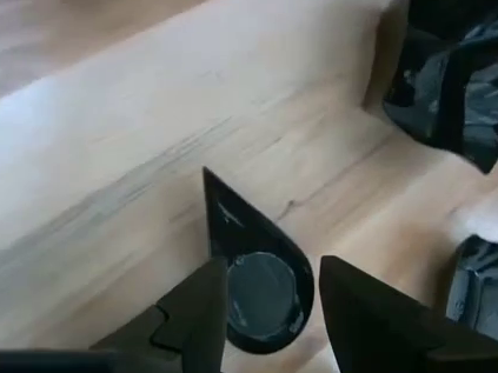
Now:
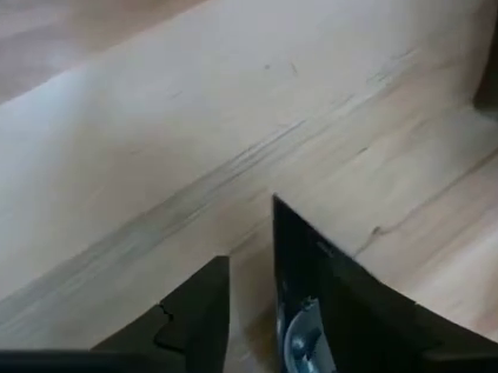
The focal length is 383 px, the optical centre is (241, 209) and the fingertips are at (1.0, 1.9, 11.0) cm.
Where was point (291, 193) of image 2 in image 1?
[222, 173]
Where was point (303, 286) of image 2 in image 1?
[234, 247]
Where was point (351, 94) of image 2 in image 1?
[267, 97]
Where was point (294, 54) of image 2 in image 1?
[223, 66]
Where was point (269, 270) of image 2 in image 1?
[203, 232]
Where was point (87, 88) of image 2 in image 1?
[63, 92]
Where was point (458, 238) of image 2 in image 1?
[357, 210]
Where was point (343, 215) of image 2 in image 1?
[263, 191]
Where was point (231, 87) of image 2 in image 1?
[173, 91]
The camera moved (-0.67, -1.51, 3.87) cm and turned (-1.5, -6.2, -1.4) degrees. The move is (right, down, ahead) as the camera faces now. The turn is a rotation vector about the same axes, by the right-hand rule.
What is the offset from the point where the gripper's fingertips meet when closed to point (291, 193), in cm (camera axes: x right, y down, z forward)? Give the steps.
In image 1: (222, 173)
Lens distortion: small
With the camera's turn undone = (222, 173) rotated by (1.5, 6.2, 1.4) degrees = (265, 163)
Parallax in y = 163 - 193 = -30 px
Pixels from centre = 163 - 209 = -46 px
Depth = (focal length * move down - pixels from centre * move ahead) / parallax = (383 * (-1.51) - (-46) * 3.87) / (-30) = (-578.33 - (-178.02)) / (-30) = -400.31 / (-30) = 13.3 cm
Right of the camera = (x - centre x) * depth / focal length = (291 - 241) * 13.3 / 383 = 1.7 cm
Down from the camera = (y - centre y) * depth / focal length = (193 - 209) * 13.3 / 383 = -0.6 cm
Offset = (right, down, depth) - fingertips = (1.7, -0.6, 13.3) - (1.0, 1.9, 11.0) = (0.7, -2.5, 2.3) cm
Would closing now pinch that exact spot? no
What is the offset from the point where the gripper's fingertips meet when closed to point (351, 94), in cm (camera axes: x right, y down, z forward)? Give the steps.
In image 1: (267, 97)
Lens distortion: small
With the camera's turn undone = (267, 97) rotated by (1.5, 6.2, 1.4) degrees = (312, 86)
Parallax in x = 312 - 351 = -39 px
Pixels from centre = 312 - 241 = 71 px
Depth = (focal length * move right - pixels from centre * move ahead) / parallax = (383 * (-0.67) - 71 * 3.87) / (-39) = (-256.61 - 274.77) / (-39) = -531.38 / (-39) = 13.6 cm
Right of the camera = (x - centre x) * depth / focal length = (351 - 241) * 13.6 / 383 = 3.9 cm
Down from the camera = (y - centre y) * depth / focal length = (94 - 209) * 13.6 / 383 = -4.1 cm
Offset = (right, down, depth) - fingertips = (3.9, -4.1, 13.6) - (1.0, 1.9, 11.0) = (2.9, -6.0, 2.6) cm
Would closing now pinch that exact spot? no
